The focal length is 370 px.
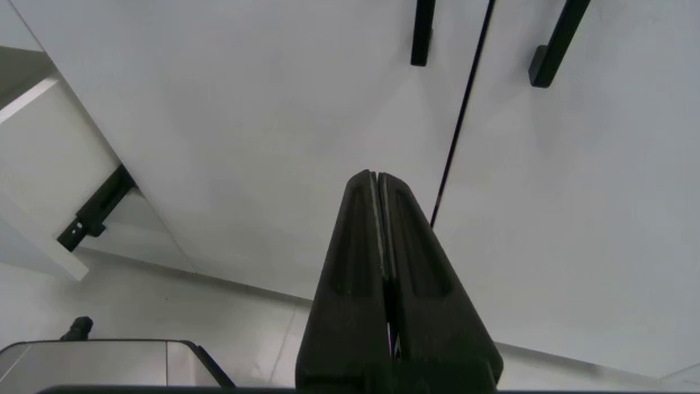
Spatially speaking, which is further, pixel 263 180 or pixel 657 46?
pixel 263 180

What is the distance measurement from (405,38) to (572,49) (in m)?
0.102

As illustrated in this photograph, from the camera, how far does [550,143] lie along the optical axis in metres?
0.276

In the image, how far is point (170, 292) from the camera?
0.713 m

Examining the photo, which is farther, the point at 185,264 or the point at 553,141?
the point at 185,264

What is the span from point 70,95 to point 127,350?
33.0 centimetres

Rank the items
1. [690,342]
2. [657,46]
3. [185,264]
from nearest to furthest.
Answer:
[657,46], [690,342], [185,264]

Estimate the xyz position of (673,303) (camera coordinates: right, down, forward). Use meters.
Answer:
(0.350, 0.116, 0.394)

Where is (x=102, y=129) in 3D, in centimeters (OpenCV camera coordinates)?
(-26.5, -7.2, 38.7)

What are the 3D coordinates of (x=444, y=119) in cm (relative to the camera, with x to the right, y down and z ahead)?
(7.3, -6.0, 28.1)

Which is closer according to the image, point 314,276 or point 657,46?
point 657,46

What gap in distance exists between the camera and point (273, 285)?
589mm

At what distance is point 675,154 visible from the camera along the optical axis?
259mm

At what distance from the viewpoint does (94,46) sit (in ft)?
0.991

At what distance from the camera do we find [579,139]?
26.8 cm

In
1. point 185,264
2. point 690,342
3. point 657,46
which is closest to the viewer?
point 657,46

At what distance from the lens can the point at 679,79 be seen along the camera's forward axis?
8.69 inches

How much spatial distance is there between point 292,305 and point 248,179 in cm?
38.4

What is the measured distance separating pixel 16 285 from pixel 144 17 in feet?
2.381

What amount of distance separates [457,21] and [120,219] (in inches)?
21.42

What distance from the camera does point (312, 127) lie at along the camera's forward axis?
317mm

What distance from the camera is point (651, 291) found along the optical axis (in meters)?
0.387

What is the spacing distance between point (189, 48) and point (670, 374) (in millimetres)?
744
